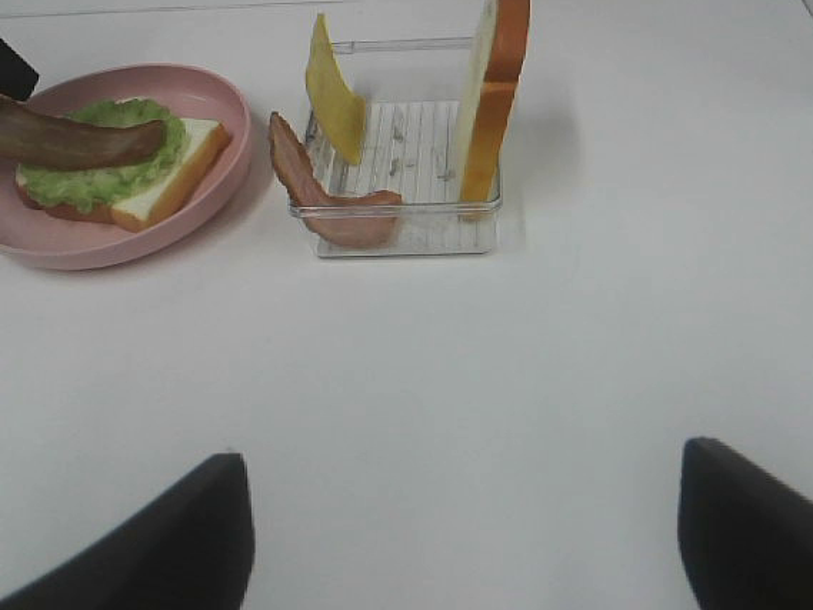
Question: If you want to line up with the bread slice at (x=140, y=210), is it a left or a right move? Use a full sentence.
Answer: The bread slice at (x=140, y=210) is positioned to the gripper's left.

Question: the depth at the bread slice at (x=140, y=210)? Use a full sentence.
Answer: Measured from the camera, the bread slice at (x=140, y=210) is 19 inches away.

